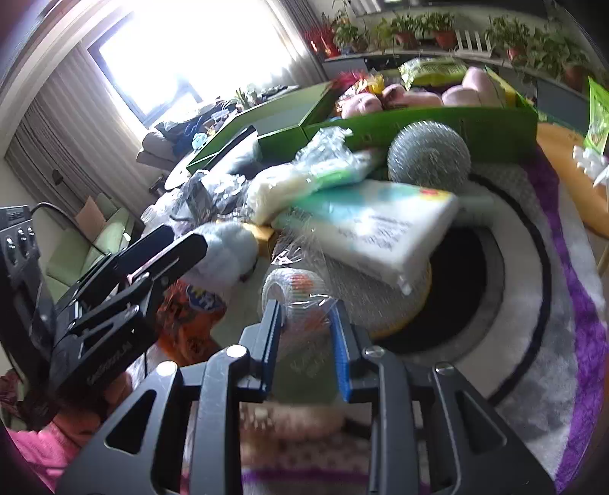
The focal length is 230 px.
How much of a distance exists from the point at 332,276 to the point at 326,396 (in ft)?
0.282

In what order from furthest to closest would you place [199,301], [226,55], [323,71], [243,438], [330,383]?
[323,71]
[226,55]
[199,301]
[330,383]
[243,438]

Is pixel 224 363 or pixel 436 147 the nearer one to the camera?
pixel 224 363

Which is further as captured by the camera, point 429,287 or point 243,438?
point 429,287

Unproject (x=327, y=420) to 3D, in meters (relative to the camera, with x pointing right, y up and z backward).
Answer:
(0.012, -0.098, -0.107)

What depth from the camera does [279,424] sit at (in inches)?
4.17

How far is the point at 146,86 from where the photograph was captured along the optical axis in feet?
5.044

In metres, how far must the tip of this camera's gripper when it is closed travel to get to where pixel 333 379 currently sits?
0.059

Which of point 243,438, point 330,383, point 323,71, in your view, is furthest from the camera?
point 323,71

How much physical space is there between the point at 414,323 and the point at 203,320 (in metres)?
0.173

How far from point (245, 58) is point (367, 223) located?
8.862ft

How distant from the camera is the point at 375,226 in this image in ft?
0.486

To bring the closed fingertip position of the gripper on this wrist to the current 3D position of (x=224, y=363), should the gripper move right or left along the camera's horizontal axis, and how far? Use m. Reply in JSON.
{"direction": "left", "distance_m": 0.028}

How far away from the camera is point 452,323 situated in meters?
0.129

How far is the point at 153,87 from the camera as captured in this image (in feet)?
5.227

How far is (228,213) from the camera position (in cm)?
21.1

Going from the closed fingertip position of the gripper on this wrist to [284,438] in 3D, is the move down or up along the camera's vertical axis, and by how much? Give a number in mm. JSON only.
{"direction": "down", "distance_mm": 78}

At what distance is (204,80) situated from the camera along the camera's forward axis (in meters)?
1.823

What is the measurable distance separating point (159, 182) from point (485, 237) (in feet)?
8.383

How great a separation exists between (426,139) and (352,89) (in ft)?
0.658

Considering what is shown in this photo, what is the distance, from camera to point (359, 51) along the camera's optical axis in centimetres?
146.9

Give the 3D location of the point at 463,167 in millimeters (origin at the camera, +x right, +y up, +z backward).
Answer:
(131, 67, -154)

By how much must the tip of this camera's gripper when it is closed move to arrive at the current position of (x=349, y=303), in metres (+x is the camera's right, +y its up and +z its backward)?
(0.026, 0.001, -0.015)

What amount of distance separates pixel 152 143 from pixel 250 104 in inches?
37.56

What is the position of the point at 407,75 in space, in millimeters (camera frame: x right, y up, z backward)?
(146, 249, -245)

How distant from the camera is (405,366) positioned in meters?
0.068
